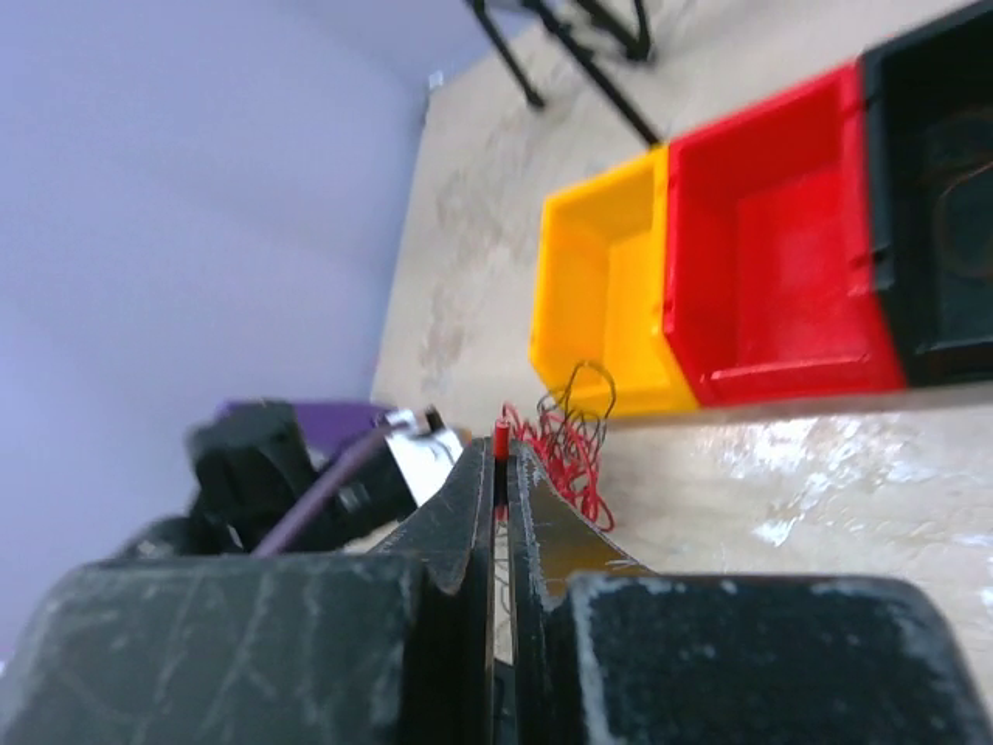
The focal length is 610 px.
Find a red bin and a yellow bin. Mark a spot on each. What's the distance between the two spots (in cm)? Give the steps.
Red bin: pixel (770, 311), depth ≈ 41.5 cm
Yellow bin: pixel (601, 255), depth ≈ 53.3 cm
Gap in the image plane ≈ 11.6 cm
Depth gap = 53.3 - 41.5 = 11.8 cm
Straight-line distance = √(gap in the image plane² + depth gap²) = √(11.6² + 11.8²) = 16.5 cm
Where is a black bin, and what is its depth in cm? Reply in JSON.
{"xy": [925, 78], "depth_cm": 32.6}
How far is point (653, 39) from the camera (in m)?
0.566
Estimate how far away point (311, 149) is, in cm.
83.8
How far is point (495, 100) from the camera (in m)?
0.754
